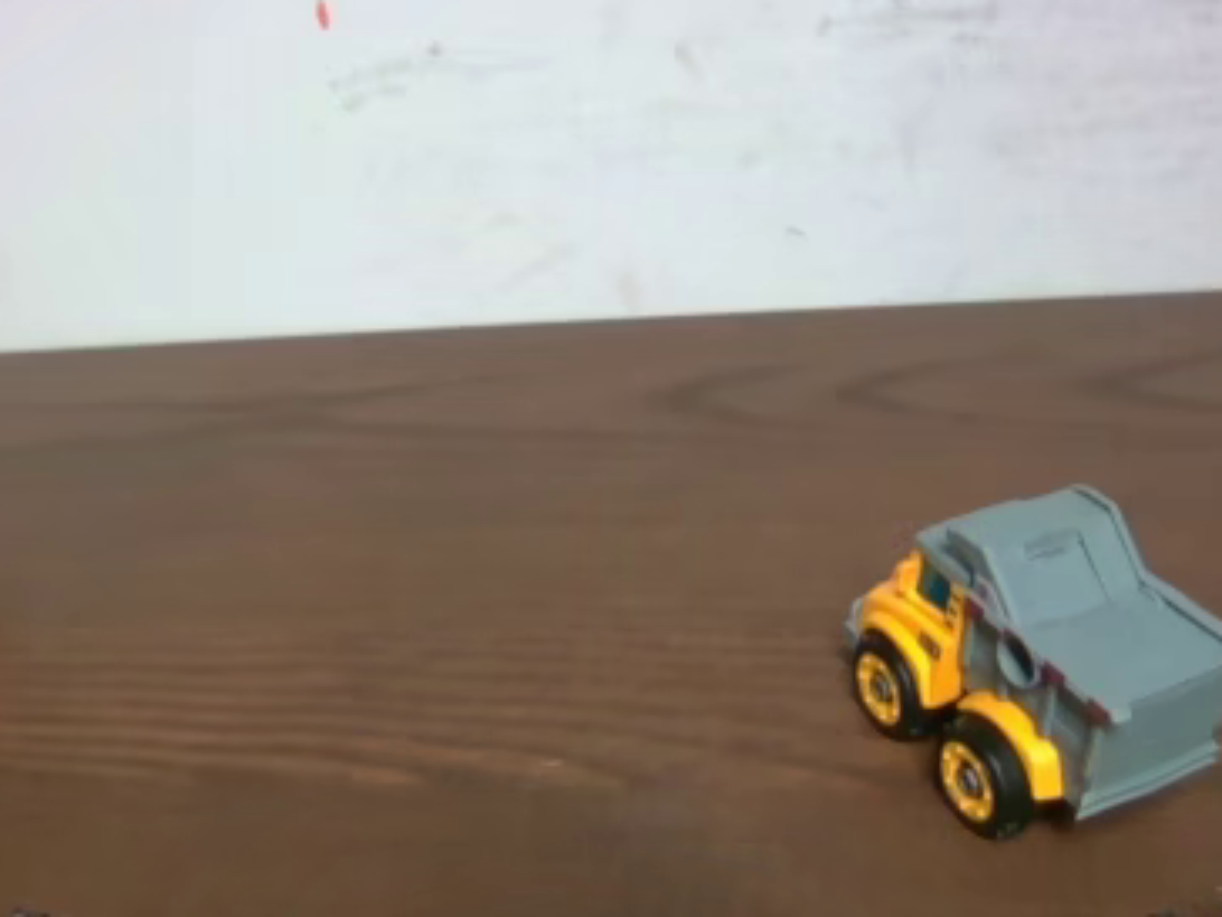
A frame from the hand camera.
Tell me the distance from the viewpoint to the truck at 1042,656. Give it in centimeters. roughly 26.5 cm
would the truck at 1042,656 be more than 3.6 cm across yes
